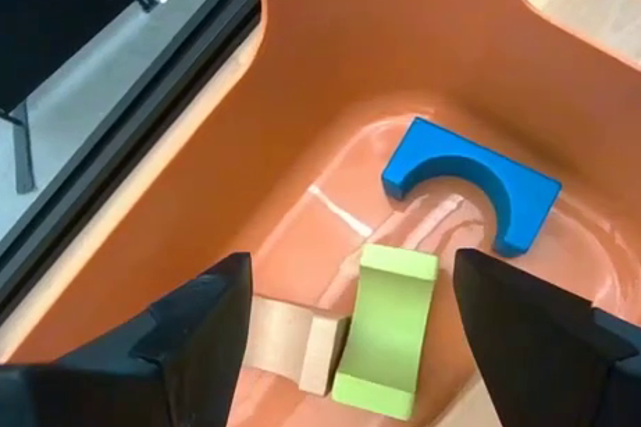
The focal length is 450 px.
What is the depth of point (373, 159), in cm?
20.8
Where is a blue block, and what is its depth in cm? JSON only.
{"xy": [434, 153], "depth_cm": 17.3}
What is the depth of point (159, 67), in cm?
22.8
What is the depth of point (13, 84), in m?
1.222
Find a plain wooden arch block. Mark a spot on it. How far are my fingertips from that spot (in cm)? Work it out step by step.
Where the fingertips would meet: at (351, 279), depth ≈ 11.0 cm
Plain wooden arch block: at (298, 333), depth ≈ 18.1 cm
Forward = object depth − fingertip depth = 18.1 − 11.0 = 7.1 cm
Right of the fingertips ≈ -1.5 cm
Down from the fingertips ≈ 3.4 cm
Straight-line distance = √(forward² + right² + down²) = √(7.1² + (-1.5)² + 3.4²) = 8.0 cm
